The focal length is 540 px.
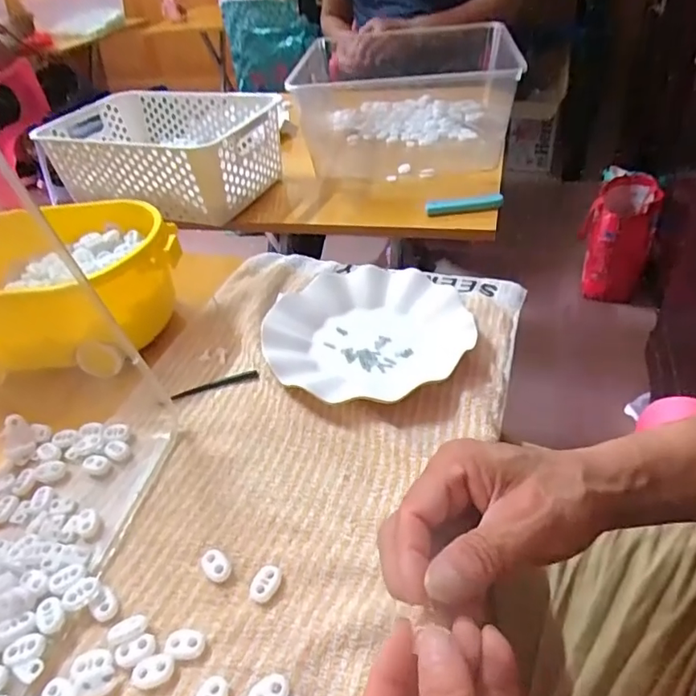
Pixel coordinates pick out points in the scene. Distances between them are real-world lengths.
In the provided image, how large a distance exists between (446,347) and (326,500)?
0.17m

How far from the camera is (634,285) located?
1305 mm

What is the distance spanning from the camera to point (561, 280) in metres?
1.72

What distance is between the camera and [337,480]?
0.39 meters

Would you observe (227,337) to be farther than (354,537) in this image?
Yes

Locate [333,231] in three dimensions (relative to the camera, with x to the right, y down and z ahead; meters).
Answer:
(-0.019, -0.152, 0.710)

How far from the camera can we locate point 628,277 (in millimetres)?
1287

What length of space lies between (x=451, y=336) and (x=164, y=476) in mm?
259

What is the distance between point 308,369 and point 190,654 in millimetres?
230

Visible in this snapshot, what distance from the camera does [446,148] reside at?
88.8 cm

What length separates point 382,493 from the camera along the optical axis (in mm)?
381

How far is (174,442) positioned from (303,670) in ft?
0.67

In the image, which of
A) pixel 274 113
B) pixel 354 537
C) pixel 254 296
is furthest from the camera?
pixel 274 113

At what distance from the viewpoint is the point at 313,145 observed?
2.997ft

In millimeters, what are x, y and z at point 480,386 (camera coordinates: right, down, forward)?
(107, 31, 442)

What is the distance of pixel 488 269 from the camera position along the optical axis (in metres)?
1.71

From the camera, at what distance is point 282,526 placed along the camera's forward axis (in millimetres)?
366

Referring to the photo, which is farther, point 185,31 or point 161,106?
point 185,31

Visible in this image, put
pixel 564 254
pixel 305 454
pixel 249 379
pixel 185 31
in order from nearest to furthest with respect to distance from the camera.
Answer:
pixel 305 454 < pixel 249 379 < pixel 564 254 < pixel 185 31

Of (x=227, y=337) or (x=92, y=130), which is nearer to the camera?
(x=227, y=337)

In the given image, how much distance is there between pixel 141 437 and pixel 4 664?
0.17m

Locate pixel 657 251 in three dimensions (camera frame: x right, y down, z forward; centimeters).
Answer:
(70.0, -21.9, 123.1)

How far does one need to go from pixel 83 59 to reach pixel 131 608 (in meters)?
2.20
